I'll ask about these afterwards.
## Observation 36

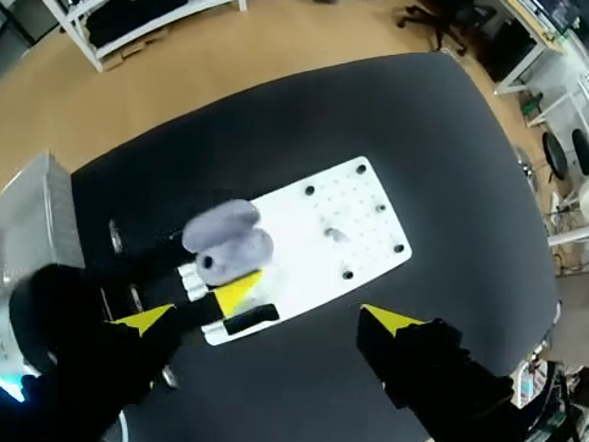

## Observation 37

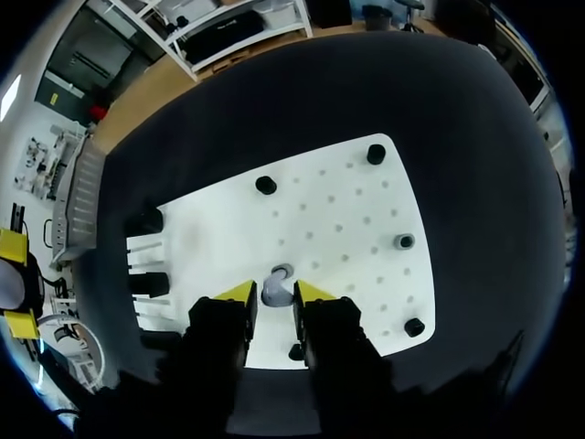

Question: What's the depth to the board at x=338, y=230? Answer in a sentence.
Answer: The estimated depth of the board at x=338, y=230 from the camera is 12.2 centimetres.

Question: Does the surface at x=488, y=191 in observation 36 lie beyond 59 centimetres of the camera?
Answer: no

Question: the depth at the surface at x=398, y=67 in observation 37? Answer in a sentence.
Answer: In camera coordinates, the surface at x=398, y=67 in observation 37 has a depth of 13.4 centimetres.

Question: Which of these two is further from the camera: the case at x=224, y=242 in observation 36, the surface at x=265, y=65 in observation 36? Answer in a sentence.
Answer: In terms of distance to the camera, between the case at x=224, y=242 in observation 36 and the surface at x=265, y=65 in observation 36 the larger belongs to the surface at x=265, y=65 in observation 36.

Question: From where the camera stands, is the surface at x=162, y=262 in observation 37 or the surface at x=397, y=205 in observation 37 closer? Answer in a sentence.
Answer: In the depth comparison of the surface at x=162, y=262 in observation 37 and the surface at x=397, y=205 in observation 37, the closer one is the surface at x=397, y=205 in observation 37.

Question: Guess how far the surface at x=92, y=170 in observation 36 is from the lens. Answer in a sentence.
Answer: The surface at x=92, y=170 in observation 36 sits 34.2 centimetres from the camera.

